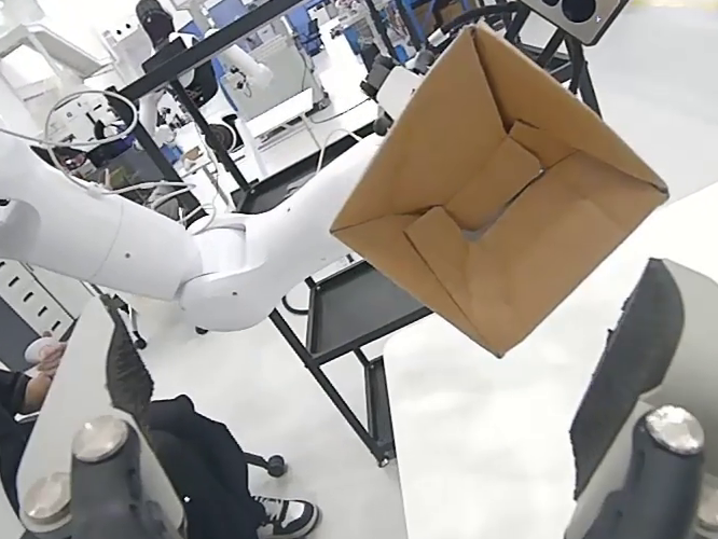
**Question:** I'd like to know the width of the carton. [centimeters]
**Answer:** 8.6 cm

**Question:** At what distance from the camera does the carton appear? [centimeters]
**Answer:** 19.8 cm

